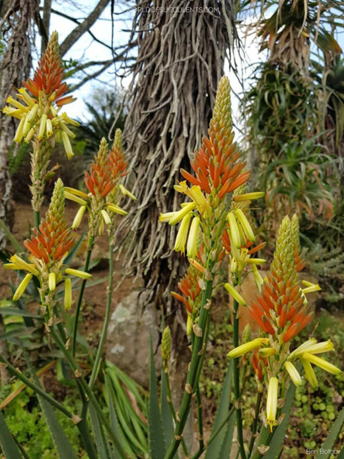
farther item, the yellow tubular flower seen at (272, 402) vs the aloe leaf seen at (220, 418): aloe leaf
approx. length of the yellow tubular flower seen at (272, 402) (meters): 0.04
